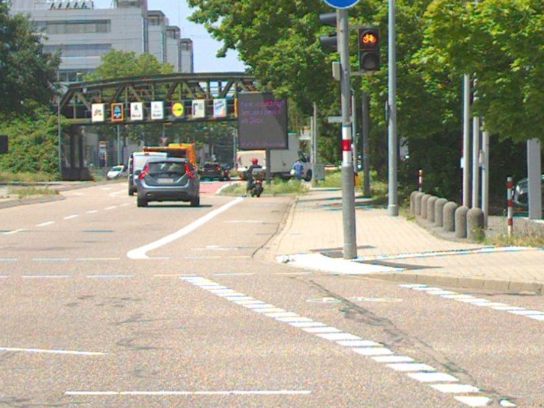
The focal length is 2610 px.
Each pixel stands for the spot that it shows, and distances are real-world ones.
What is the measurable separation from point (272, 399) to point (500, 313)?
7.11 meters

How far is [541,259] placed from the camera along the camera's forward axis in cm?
2943

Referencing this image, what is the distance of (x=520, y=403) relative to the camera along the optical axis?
14.3m

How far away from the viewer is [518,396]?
14.6 meters

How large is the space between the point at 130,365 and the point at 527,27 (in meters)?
16.7

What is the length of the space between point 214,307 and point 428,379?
759 centimetres

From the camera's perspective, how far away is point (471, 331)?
19.6 m

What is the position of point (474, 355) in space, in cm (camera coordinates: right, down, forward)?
(136, 100, 1743)

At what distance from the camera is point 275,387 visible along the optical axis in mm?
15319

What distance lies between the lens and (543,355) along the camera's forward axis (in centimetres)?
1729

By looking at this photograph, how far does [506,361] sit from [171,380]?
8.03ft

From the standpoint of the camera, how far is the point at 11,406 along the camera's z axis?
566 inches

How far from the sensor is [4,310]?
2309 cm

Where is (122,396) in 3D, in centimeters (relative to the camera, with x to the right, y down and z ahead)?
(-85, 109, 1487)

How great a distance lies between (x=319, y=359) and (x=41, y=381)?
2236 millimetres

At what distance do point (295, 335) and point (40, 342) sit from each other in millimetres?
1921

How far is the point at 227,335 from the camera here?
19.6 meters

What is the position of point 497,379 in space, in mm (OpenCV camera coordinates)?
(1348, 1044, 15661)
